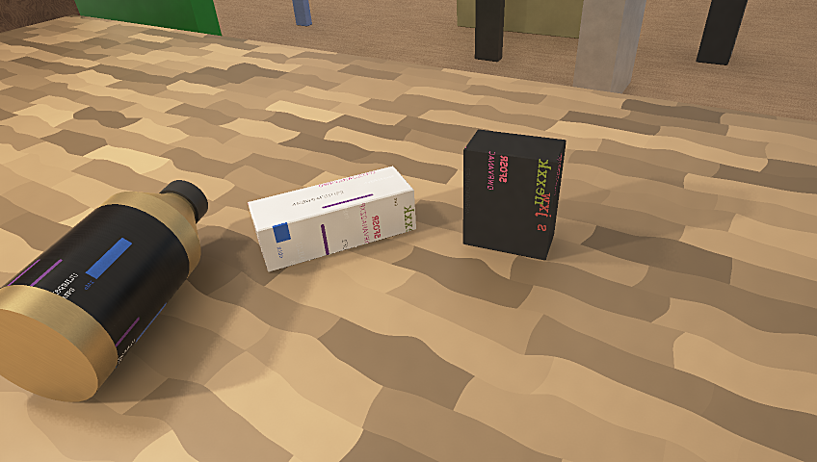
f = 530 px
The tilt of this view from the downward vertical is 55 degrees.
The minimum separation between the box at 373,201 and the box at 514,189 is 0.036 m.
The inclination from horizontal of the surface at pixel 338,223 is 90 degrees.
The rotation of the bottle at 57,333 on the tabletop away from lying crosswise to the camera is 79 degrees.
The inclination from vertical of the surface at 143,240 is 43 degrees.
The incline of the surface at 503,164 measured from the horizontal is 90 degrees.
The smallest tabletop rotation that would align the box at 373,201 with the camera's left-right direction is 23 degrees.
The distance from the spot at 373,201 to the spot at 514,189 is 0.090 m.
